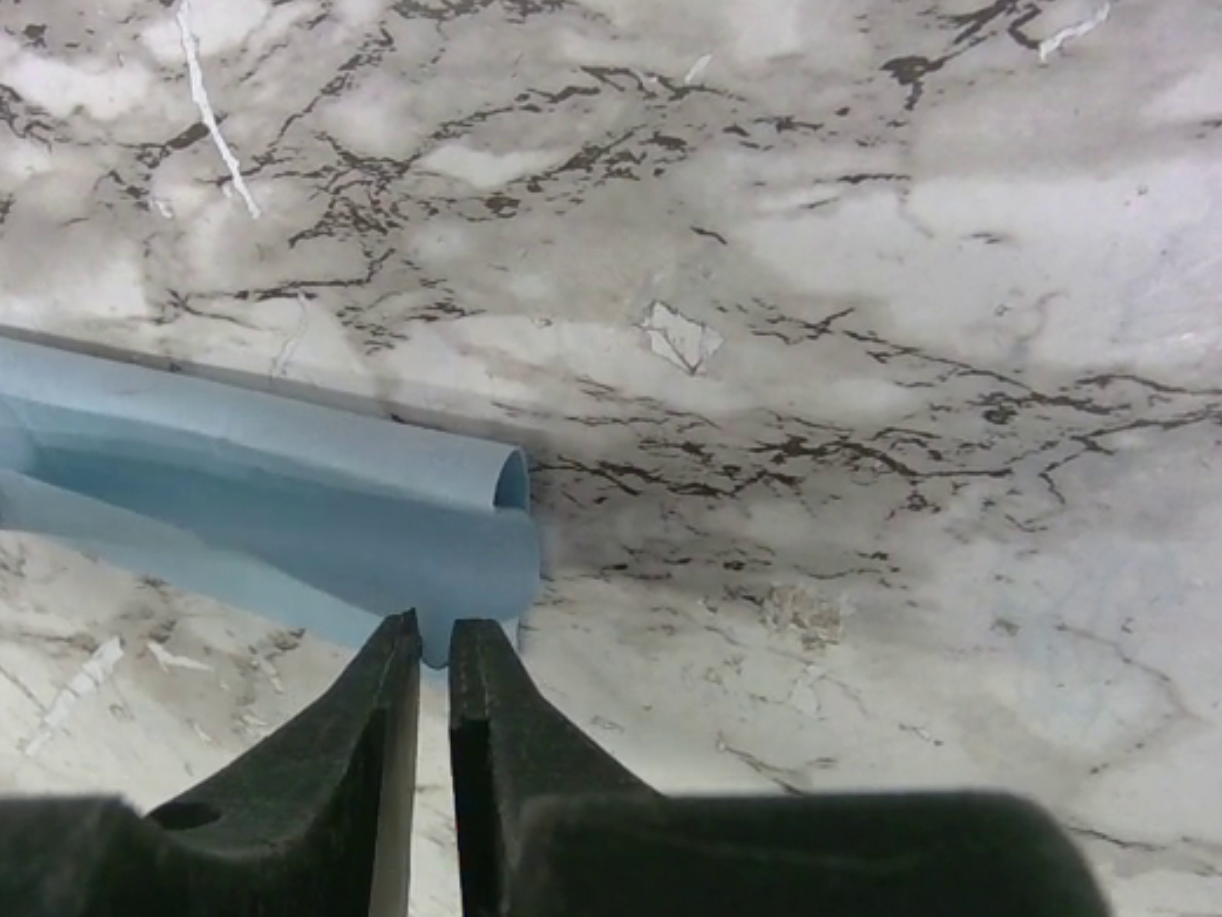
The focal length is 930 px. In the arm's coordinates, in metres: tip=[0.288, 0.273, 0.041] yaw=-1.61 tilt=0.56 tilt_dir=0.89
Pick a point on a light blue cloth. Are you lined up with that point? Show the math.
Light blue cloth: at (324, 519)
Spot straight below the gripper: (491, 563)
Gap right in the image ≈ -0.035 m
Gap up in the image ≈ 0.000 m
Image right, in the arm's axes = (cos(yaw), sin(yaw)) = (cos(-1.61), sin(-1.61)) = (-0.039, -0.999)
Image up, in the arm's axes = (-sin(yaw), cos(yaw)) = (0.999, -0.039)
Move = gap right × image right + gap up × image up = -0.035 × (-0.039, -0.999) + 0.000 × (0.999, -0.039) = (0.001, 0.035) m
New position = tip + move = (0.288, 0.273) + (0.001, 0.035) = (0.289, 0.308) m
Length of the move = √(0.001² + 0.035²) = 0.035 m
Lined up (within 0.02 m)? 0.035 ≥ 0.02, so no
